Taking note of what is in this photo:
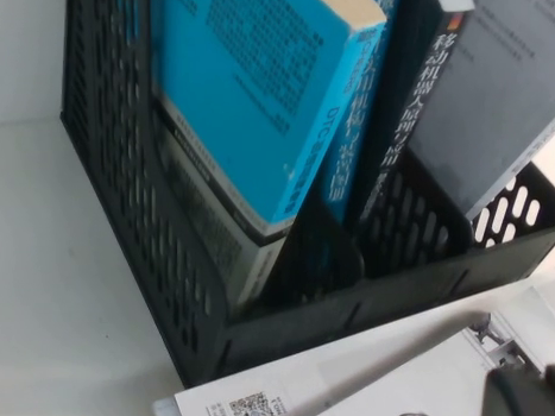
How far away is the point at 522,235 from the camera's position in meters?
0.495

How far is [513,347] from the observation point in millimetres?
427

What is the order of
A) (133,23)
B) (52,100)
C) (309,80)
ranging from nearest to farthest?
(309,80), (133,23), (52,100)

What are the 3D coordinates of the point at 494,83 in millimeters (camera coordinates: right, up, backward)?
(138, 79, -465)

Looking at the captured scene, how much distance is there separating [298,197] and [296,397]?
116mm

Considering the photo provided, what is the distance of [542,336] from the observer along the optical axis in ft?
1.433

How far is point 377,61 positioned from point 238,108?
74 mm

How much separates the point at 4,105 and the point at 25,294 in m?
0.152

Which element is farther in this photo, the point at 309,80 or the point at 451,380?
the point at 451,380

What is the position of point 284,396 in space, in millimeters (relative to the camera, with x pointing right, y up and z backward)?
(4, -103, -390)

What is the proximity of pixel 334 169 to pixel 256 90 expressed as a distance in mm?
90

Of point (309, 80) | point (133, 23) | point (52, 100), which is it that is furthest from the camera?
point (52, 100)

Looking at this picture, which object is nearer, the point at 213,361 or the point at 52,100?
the point at 213,361

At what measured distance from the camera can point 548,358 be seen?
0.427 m

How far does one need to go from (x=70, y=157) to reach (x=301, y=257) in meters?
0.214

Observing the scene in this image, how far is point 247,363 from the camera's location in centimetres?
39.8

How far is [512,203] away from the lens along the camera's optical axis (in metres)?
0.503

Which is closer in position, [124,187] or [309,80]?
[309,80]

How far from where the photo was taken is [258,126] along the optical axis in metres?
0.340

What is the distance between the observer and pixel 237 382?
15.29 inches

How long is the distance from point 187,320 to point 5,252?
0.146 meters

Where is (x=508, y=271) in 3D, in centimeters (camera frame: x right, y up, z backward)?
(15.2, -4.2, -47.8)

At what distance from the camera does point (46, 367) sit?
422 mm
